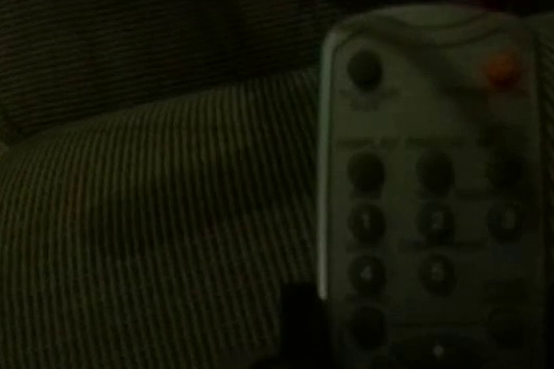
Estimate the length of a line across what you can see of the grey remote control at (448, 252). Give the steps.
Physical size ≈ 4.7 cm
Opposite edges: (316, 252), (545, 252)
Apparent size = 545 − 316 = 229 px
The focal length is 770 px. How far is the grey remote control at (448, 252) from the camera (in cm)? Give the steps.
Depth = focal length × physical size ÷ apparent size = 770 × 4.7 ÷ 229 = 15.8 cm
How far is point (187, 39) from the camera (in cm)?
59.7
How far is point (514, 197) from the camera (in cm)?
15.8
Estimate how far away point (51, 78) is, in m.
0.587
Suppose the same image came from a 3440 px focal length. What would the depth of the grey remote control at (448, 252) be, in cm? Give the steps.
Depth = focal length × physical size ÷ apparent size = 3440 × 4.7 ÷ 229 = 70.6 cm
